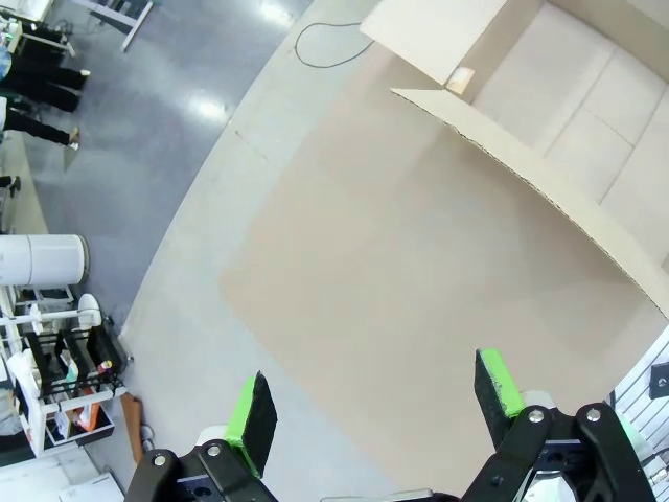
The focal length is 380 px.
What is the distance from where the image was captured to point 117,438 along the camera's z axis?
2377 millimetres

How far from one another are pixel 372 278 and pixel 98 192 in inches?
103.92

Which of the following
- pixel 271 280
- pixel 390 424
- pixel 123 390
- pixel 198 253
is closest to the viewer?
pixel 390 424

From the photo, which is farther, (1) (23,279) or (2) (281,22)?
(1) (23,279)

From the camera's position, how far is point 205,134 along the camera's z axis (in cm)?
189.7

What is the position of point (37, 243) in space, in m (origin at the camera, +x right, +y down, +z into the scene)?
(-2.075, -0.089, 2.098)

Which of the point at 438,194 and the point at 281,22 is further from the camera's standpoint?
the point at 281,22

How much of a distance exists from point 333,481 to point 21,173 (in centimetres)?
479.5

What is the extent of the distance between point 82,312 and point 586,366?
2.934 meters

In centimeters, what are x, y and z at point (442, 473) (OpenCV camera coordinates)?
(16.8, 32.9, 49.3)

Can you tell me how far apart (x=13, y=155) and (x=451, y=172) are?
226.53 inches

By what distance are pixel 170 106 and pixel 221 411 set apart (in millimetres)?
1796

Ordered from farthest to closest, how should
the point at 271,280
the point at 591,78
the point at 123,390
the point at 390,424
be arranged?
1. the point at 123,390
2. the point at 271,280
3. the point at 390,424
4. the point at 591,78

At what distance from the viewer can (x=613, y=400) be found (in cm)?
48.0

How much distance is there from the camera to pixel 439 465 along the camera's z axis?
0.496 meters

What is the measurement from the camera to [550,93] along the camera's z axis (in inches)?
16.53

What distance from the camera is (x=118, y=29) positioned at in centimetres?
246.2

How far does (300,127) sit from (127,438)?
2.483 m

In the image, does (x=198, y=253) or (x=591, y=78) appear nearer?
(x=591, y=78)

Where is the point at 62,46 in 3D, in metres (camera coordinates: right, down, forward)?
(-2.839, -2.201, 2.811)

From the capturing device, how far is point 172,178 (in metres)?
2.013

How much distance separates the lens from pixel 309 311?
591 millimetres

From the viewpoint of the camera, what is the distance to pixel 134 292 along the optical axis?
2196 mm
